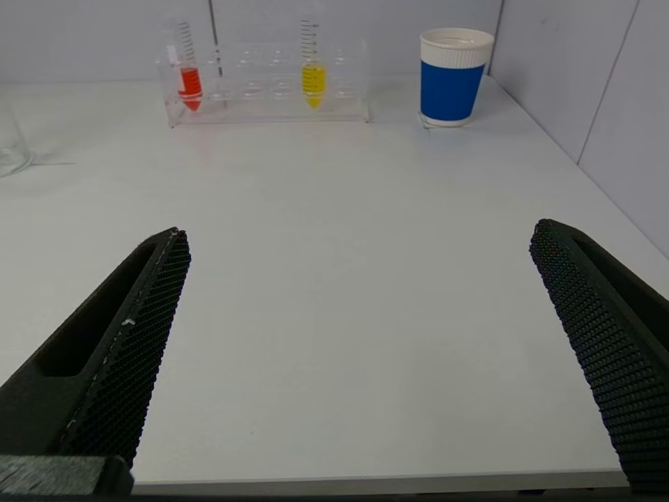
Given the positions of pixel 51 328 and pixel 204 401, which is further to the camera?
pixel 51 328

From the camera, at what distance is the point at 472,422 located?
0.231 metres

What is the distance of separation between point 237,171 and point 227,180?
0.018 m

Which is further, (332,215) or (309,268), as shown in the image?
(332,215)

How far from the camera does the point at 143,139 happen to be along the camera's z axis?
506 millimetres

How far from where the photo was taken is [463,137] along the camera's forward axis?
1.654 ft

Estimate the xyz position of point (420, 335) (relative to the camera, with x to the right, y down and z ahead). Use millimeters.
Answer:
(52, 51, 278)

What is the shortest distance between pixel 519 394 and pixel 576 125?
0.326 metres

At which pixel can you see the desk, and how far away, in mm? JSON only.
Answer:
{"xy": [322, 265], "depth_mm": 330}

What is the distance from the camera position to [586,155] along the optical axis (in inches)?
17.36

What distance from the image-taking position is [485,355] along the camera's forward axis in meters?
0.265

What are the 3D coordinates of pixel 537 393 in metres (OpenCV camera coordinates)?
(0.110, 0.077, 0.245)

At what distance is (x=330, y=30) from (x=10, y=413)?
666 millimetres

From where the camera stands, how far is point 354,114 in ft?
1.786

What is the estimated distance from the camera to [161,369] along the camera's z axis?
0.254 metres

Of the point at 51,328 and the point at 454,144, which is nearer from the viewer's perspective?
the point at 51,328

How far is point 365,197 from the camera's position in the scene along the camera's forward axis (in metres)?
0.404

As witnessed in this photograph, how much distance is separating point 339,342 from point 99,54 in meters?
0.607
